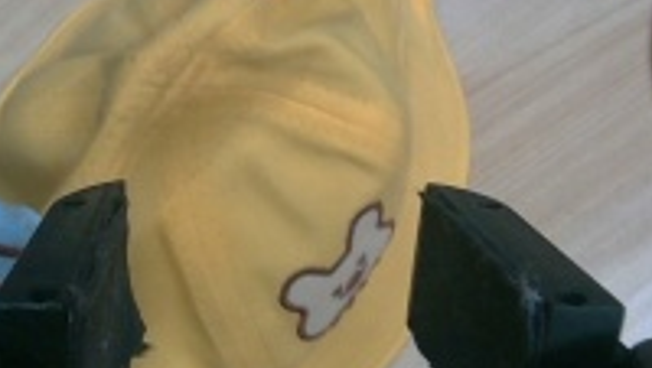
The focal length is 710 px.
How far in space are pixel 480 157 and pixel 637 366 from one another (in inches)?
9.09

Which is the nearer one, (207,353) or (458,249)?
(458,249)

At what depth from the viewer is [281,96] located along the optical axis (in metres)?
0.186

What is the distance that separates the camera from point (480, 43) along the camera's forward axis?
31.1cm

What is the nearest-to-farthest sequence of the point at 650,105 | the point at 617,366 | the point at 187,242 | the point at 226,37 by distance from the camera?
the point at 617,366
the point at 226,37
the point at 187,242
the point at 650,105

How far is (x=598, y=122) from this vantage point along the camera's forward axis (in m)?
0.308

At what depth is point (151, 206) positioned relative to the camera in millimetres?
180

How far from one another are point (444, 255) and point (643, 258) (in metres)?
0.226

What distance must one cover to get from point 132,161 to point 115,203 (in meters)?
0.066

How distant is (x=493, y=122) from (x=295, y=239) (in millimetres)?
141

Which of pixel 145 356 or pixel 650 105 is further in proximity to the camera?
pixel 650 105

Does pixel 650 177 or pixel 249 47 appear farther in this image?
pixel 650 177

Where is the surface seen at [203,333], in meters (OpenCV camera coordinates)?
(-0.034, 0.042, 0.193)

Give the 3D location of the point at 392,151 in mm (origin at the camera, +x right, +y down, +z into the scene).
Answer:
(17, -9, 197)

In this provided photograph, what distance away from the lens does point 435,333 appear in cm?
10.0

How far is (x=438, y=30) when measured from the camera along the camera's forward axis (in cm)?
30.1

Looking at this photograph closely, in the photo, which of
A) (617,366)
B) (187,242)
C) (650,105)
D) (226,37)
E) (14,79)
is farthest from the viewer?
(650,105)

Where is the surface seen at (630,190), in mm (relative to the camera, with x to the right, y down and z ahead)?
(118, 3, 302)

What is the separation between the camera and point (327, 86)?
0.614ft

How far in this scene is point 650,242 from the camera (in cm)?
29.8

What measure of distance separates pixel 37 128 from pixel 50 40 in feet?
0.413

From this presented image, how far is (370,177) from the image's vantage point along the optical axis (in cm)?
19.5
